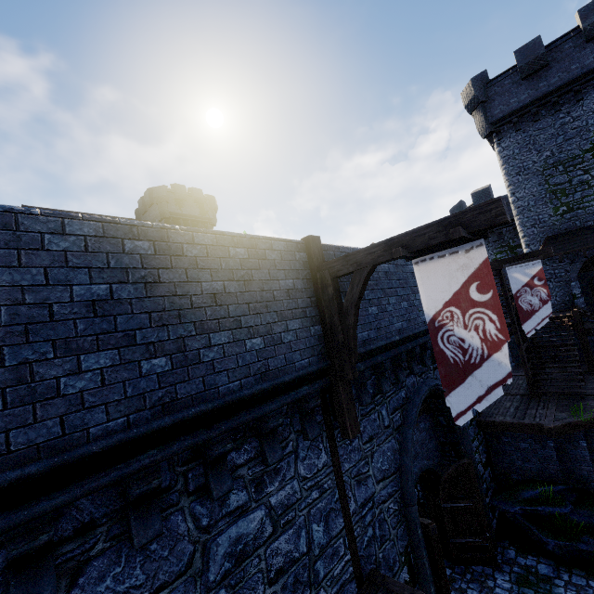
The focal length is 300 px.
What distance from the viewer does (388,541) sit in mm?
6820

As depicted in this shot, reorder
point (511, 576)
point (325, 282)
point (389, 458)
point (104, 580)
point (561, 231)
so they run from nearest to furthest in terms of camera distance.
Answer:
point (104, 580) → point (325, 282) → point (389, 458) → point (511, 576) → point (561, 231)

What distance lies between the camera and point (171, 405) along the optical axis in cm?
362

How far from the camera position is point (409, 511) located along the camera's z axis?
744cm

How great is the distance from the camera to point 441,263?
481 centimetres

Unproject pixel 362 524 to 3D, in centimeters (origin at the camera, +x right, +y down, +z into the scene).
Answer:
(139, 485, 633)

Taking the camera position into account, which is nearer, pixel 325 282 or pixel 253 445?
pixel 253 445

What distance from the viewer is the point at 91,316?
324 centimetres

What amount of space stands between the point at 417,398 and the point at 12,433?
896 centimetres

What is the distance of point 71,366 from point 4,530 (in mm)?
1392

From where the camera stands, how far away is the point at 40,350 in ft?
9.46

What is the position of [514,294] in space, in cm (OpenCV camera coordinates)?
(855, -9, 1167)

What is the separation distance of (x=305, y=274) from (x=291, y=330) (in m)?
1.25

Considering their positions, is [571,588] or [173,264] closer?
[173,264]

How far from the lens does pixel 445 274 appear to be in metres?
4.78

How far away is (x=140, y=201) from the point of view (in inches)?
1438

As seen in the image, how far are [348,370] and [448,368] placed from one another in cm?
168

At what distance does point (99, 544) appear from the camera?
3.27m

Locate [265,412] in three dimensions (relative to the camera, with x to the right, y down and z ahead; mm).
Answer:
(-487, 1810, 4652)

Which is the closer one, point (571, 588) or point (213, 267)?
point (213, 267)

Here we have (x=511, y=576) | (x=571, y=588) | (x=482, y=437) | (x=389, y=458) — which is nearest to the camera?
(x=389, y=458)

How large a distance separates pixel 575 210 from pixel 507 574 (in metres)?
19.2

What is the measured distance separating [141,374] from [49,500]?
131 centimetres
